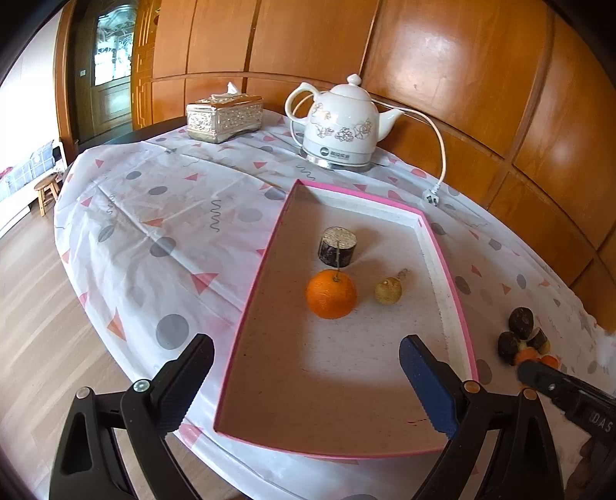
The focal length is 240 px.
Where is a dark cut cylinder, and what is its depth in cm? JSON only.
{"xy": [338, 246], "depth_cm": 22.1}
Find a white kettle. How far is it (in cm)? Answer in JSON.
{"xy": [339, 123], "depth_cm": 36.2}
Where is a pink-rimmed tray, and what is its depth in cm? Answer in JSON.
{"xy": [272, 247], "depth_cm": 21.9}
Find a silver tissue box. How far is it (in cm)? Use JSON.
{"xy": [225, 117], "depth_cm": 42.6}
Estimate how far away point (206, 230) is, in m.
0.248
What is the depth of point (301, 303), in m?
0.201
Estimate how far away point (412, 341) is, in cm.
10.0
